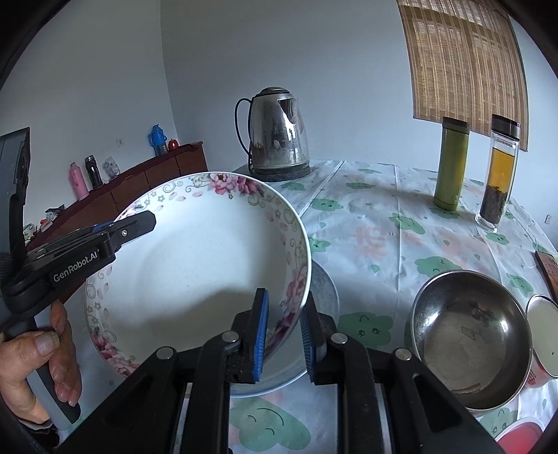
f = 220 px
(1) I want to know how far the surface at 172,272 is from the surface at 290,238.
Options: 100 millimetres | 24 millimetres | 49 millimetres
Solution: 100 millimetres
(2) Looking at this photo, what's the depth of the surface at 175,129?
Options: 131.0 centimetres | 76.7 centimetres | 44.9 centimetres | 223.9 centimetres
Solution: 223.9 centimetres
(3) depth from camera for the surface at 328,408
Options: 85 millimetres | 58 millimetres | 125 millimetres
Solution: 125 millimetres
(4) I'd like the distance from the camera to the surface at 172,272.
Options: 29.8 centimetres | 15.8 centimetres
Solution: 15.8 centimetres
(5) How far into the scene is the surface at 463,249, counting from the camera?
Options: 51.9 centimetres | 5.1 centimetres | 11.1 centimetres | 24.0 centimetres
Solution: 24.0 centimetres
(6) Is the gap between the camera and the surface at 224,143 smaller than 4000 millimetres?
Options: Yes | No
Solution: Yes
